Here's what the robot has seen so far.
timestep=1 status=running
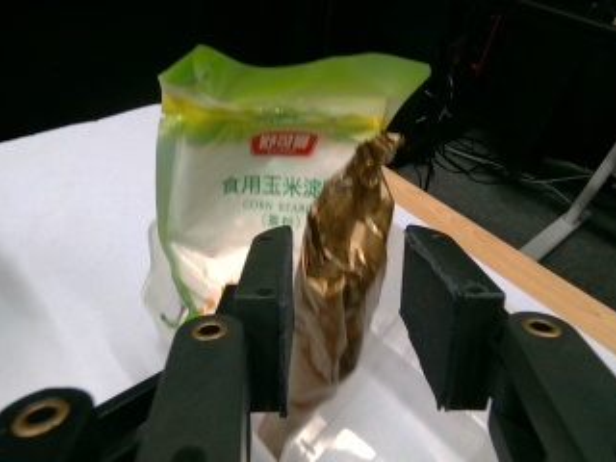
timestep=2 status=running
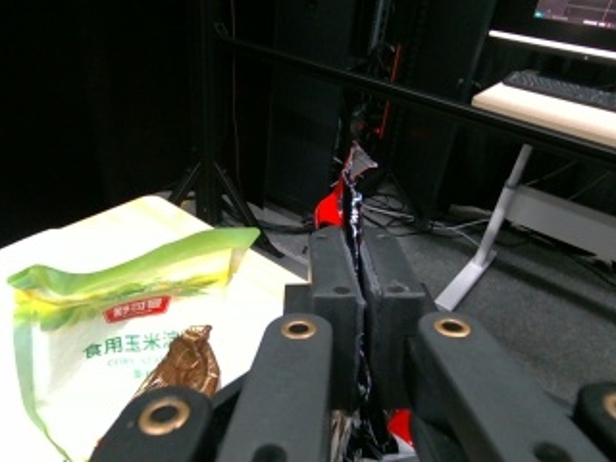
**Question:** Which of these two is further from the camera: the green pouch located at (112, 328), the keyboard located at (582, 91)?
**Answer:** keyboard

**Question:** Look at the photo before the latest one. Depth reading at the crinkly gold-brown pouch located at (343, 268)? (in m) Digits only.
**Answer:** 0.10

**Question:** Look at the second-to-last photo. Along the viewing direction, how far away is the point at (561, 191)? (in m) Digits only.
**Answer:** 1.70

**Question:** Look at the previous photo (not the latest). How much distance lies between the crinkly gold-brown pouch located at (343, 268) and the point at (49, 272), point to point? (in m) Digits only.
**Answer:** 0.30

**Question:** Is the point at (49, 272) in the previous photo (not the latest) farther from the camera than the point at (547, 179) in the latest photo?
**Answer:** no

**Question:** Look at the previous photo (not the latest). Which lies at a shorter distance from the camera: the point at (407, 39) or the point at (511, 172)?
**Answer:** point at (407, 39)

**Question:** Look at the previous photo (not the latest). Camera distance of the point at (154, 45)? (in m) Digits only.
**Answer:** 1.15

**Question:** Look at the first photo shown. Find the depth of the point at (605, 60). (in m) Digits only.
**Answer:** 1.56

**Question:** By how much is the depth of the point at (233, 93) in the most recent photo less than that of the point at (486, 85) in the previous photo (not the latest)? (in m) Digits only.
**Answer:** 0.46

